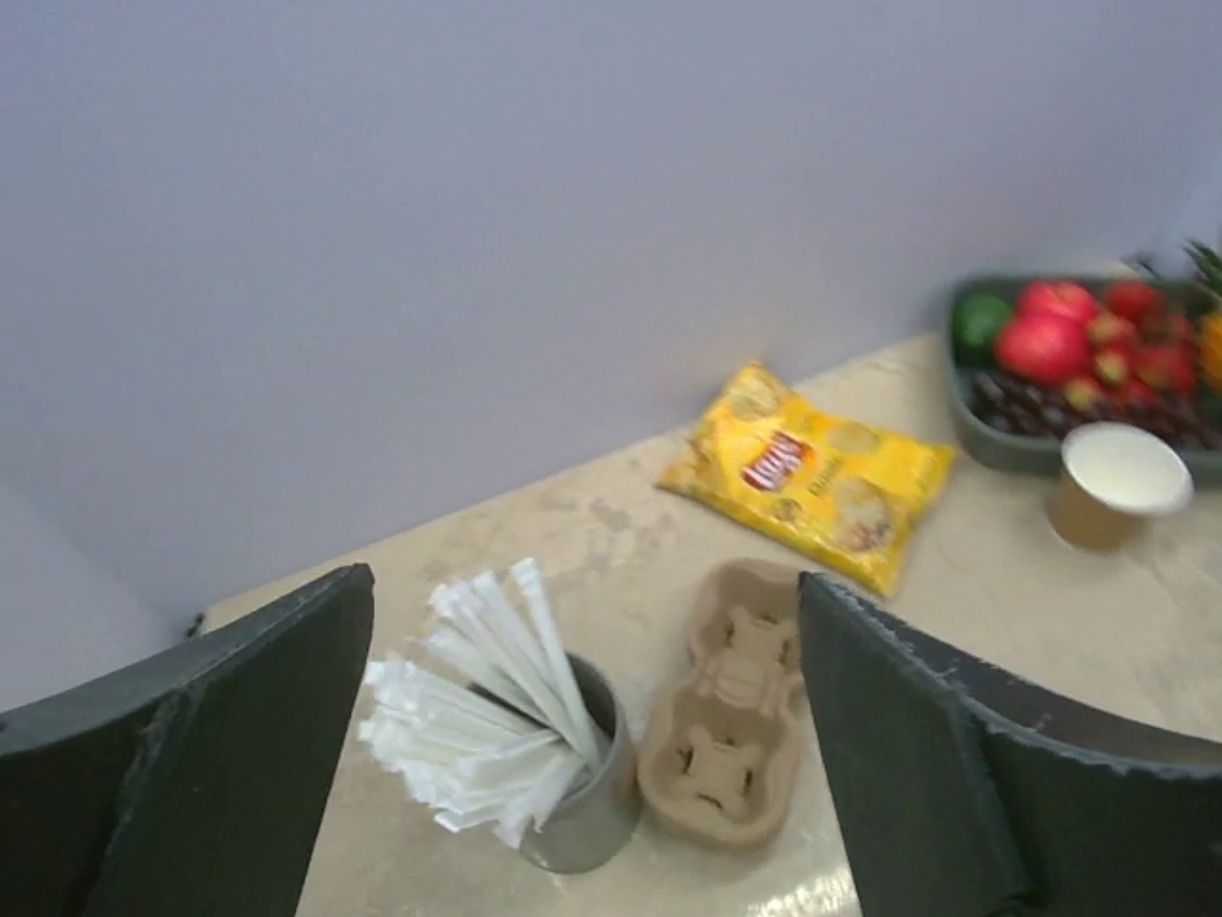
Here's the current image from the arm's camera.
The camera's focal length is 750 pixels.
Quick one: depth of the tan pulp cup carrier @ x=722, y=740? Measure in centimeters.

55.4 centimeters

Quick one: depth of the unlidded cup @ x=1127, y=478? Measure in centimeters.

59.5 centimeters

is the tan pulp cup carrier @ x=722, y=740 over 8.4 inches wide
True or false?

false

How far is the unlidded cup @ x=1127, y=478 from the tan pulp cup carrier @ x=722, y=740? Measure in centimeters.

38.8 centimeters

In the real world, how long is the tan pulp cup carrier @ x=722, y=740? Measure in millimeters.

215 millimeters

